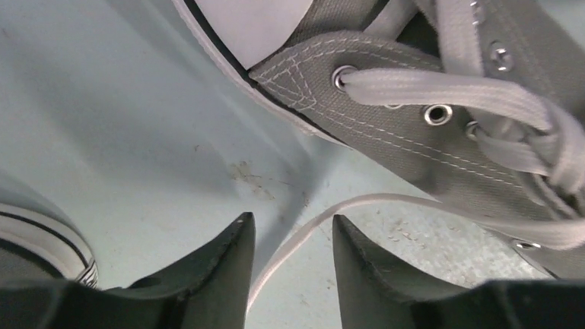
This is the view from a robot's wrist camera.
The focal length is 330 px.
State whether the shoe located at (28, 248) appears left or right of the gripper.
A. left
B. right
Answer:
A
